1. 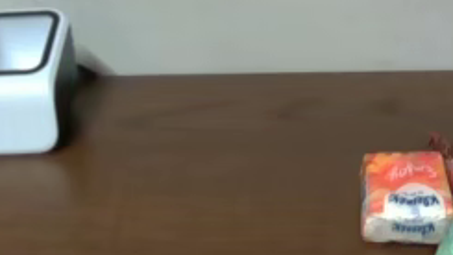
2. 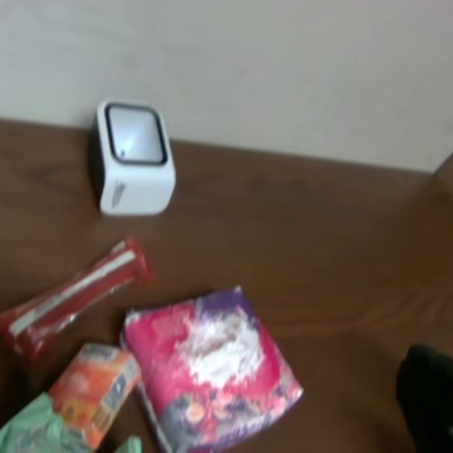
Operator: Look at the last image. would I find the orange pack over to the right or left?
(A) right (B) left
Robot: (B) left
